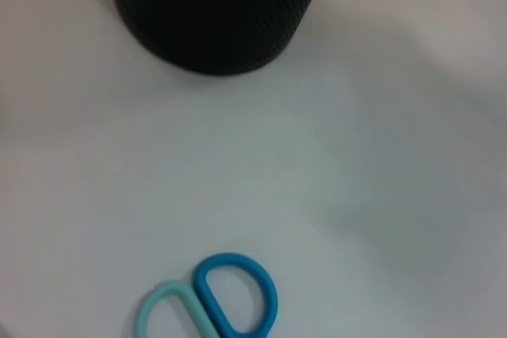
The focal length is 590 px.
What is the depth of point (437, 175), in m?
0.247
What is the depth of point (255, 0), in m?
0.200
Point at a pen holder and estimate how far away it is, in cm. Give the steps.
Location: (218, 28)
Endpoints: (128, 27), (296, 27)
Span in the image = 296 - 128 = 168 px
Real span: about 6.6 cm
Distance from the camera = focal length * real span / span in the image = 590 * 6.6 / 168 = 23.2 cm
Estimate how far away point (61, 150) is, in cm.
21.5
